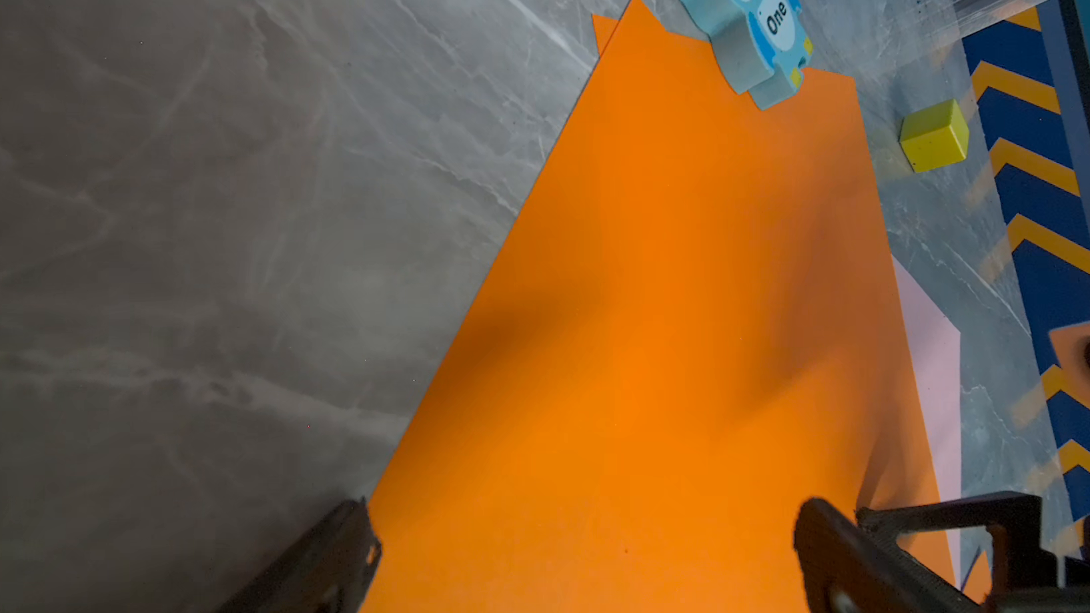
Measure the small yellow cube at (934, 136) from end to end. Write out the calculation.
Real size: about 3.9 cm
Opposite edges: (925, 109), (945, 165)
Size in pixels = sqrt((945 - 925)^2 + (165 - 109)^2) = 59 px
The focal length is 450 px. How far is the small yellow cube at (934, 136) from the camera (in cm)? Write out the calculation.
Distance = focal length * real size / size in pixels = 450 * 3.9 / 59 = 29.7 cm
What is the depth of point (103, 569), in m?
0.075
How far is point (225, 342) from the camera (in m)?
0.088
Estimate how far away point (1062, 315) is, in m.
0.492
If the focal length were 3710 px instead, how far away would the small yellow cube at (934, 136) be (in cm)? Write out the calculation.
Distance = focal length * real size / size in pixels = 3710 * 3.9 / 59 = 245.2 cm
